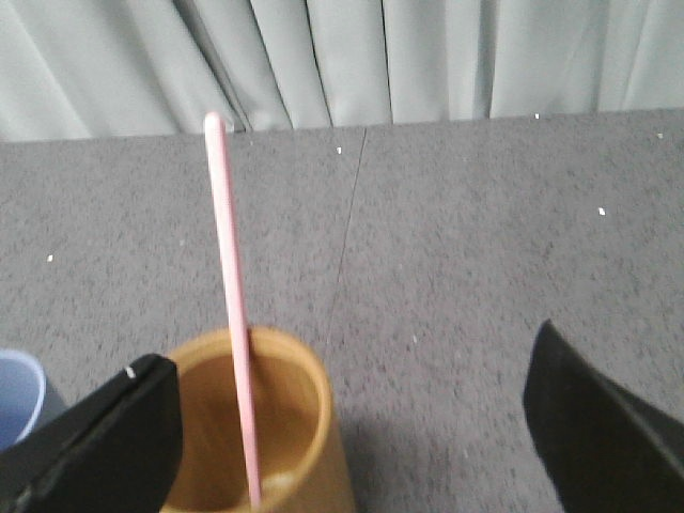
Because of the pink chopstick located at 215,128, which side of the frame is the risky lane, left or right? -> Left
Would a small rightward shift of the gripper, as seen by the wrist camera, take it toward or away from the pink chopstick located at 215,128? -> Away from
